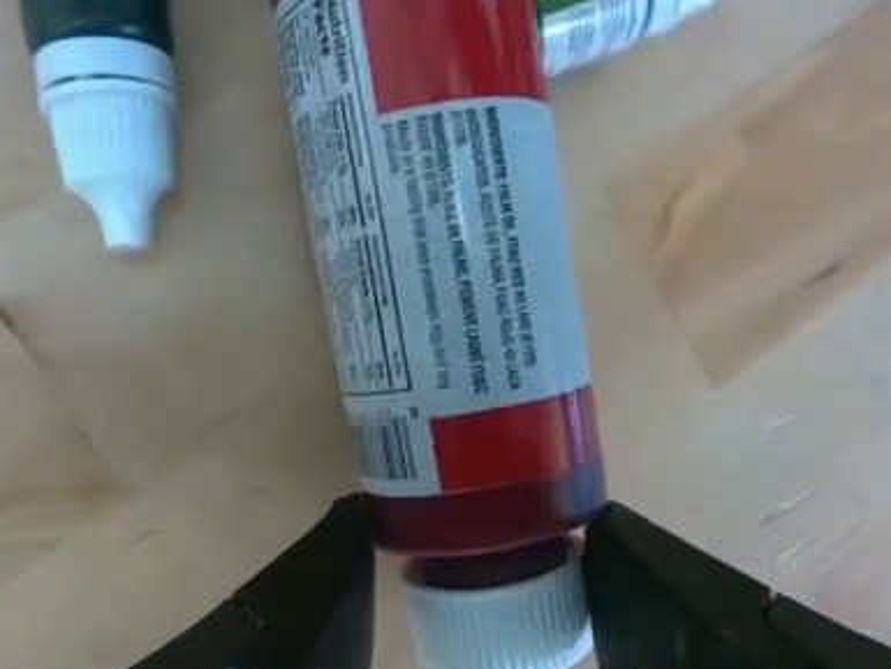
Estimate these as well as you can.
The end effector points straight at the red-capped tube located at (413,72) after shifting 12 millimeters left and 62 millimeters up.
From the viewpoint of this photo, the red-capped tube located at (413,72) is 86 millimeters away.
